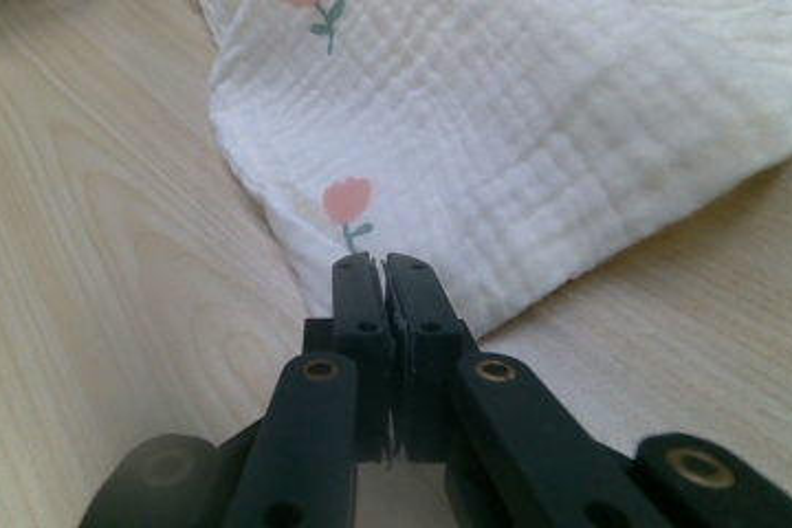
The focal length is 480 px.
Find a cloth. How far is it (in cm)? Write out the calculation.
Position in the image: (551, 133)
Endpoints: (232, 168), (764, 168)
Span in the image = 764 − 232 = 532 px
Actual span ≈ 13.9 cm
Distance = focal length × actual span / span in the image = 480 × 13.9 / 532 = 12.5 cm
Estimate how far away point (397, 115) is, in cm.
14.9
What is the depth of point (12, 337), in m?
0.145
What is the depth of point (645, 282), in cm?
10.4
